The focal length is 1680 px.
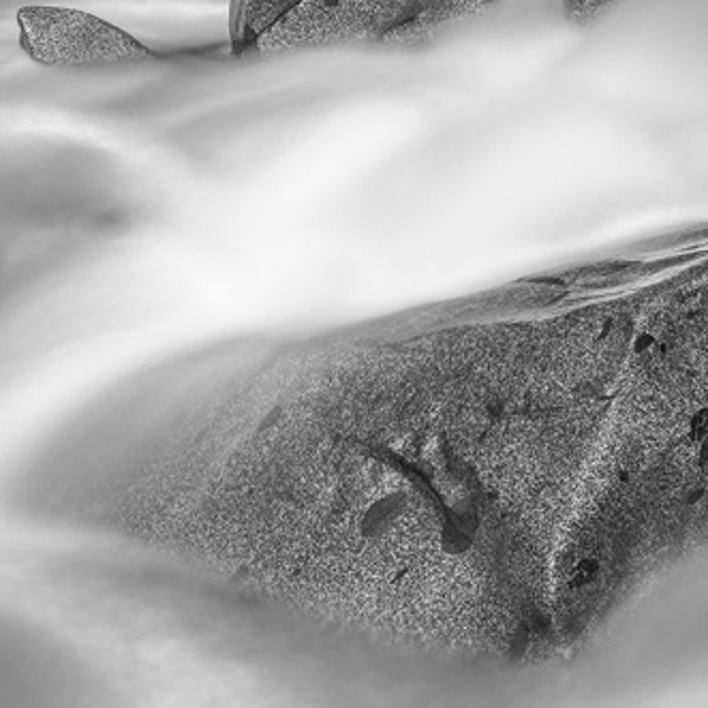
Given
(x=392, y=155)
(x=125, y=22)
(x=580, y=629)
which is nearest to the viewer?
(x=580, y=629)

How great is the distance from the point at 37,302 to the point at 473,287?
1.66m

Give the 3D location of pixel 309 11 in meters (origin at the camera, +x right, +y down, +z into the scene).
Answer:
(-0.20, -1.54, 7.53)

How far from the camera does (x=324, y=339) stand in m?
4.94

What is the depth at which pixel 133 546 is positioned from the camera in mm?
4655

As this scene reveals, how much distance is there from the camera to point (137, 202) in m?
6.80

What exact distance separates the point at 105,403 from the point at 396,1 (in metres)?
2.90

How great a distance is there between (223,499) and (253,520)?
0.44ft

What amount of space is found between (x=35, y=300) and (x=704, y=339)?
281 centimetres

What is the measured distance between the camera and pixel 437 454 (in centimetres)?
427

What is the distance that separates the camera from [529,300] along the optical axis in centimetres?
463

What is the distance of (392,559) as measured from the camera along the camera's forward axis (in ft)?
13.9

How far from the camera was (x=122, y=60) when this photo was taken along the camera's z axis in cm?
785

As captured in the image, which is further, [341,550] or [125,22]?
[125,22]

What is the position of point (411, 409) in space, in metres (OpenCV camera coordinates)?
(0.15, 0.14, 4.37)

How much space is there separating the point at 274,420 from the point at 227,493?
235mm

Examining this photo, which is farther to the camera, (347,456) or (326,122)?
(326,122)

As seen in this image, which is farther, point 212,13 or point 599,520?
point 212,13

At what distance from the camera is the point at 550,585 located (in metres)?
4.09

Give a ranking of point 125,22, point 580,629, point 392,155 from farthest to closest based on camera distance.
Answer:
point 125,22
point 392,155
point 580,629

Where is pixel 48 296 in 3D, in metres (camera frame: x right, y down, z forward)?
(-1.12, -0.21, 6.23)

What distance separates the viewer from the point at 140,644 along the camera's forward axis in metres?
4.32

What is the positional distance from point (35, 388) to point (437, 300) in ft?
4.56
